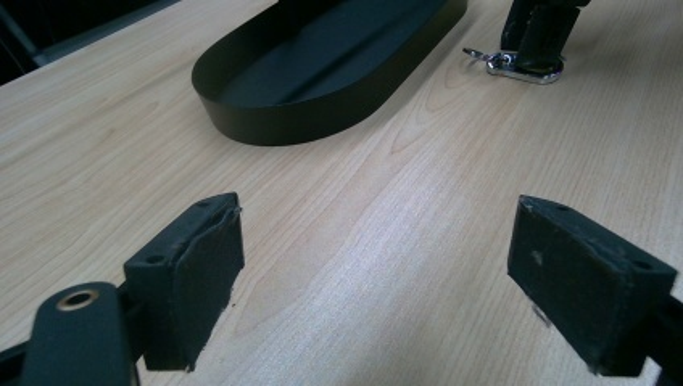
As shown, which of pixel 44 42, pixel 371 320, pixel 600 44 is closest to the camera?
pixel 371 320

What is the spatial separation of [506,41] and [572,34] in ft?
0.20

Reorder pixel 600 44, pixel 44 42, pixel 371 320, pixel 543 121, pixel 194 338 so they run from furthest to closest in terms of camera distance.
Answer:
pixel 44 42
pixel 600 44
pixel 543 121
pixel 371 320
pixel 194 338

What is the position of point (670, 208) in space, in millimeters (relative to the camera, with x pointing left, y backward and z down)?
(-147, -155, 7)

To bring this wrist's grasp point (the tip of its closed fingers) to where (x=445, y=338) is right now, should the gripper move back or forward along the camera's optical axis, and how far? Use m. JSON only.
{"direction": "forward", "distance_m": 0.020}

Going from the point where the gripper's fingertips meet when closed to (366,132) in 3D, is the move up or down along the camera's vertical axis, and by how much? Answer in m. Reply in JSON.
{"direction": "up", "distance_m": 0.047}

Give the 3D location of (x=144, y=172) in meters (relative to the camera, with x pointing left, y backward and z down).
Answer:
(0.135, -0.238, -0.014)

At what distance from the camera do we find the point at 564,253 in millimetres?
73

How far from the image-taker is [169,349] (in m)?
0.07

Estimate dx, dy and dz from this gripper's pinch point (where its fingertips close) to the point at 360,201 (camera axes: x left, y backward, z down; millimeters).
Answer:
(0, -75, -3)

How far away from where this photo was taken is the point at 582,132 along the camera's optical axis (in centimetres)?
19.5

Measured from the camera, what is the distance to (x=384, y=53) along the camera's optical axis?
0.954 feet

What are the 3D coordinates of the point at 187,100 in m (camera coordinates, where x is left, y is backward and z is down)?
(0.132, -0.299, -0.080)

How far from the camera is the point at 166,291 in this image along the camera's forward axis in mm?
67

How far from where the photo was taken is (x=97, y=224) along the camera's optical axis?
0.692 feet

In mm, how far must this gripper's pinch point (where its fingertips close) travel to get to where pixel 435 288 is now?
57

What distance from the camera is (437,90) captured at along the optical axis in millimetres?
246

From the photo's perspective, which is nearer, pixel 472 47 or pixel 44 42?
pixel 472 47

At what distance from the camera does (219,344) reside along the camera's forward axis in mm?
147

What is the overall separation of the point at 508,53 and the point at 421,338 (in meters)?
0.21

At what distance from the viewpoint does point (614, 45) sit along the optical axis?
0.25 m

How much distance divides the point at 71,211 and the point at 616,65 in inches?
14.63

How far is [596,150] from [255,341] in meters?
0.20

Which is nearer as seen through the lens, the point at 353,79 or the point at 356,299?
the point at 356,299

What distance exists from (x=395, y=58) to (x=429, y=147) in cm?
7.3

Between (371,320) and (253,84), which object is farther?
(253,84)

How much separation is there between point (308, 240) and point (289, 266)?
1.6 centimetres
